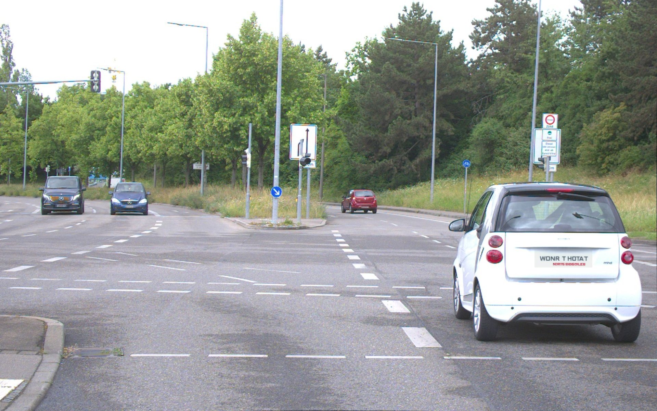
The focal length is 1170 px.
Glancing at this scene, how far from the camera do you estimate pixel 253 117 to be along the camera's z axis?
6090 cm

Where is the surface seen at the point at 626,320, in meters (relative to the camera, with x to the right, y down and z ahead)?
(2.74, 1.08, 10.70)

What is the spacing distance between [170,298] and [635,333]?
6.48 m

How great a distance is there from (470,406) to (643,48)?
65.4 metres

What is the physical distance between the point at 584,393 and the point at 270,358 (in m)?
2.81

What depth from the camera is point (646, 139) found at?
2841 inches

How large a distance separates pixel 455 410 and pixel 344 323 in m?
4.84

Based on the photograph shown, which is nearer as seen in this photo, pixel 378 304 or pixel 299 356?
pixel 299 356

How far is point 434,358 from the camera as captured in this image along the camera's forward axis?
10.3 meters

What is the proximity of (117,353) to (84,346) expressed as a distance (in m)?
0.37

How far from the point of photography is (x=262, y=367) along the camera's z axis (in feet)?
32.2

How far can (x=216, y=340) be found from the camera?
36.8 ft

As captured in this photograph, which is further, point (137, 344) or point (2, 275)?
point (2, 275)

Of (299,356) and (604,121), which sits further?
(604,121)

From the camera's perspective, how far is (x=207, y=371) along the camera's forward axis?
9.50 meters

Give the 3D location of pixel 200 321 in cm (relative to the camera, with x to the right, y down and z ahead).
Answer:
(-137, 129, 1275)

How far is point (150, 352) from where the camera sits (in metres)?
10.5

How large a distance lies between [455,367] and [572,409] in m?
1.81

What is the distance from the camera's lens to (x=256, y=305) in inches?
577

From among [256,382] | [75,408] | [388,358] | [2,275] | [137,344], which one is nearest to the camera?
[75,408]

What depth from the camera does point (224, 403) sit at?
8.10 m

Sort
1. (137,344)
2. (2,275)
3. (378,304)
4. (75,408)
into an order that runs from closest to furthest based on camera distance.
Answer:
1. (75,408)
2. (137,344)
3. (378,304)
4. (2,275)

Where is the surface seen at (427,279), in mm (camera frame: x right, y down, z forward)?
(1691, 1294, 19495)
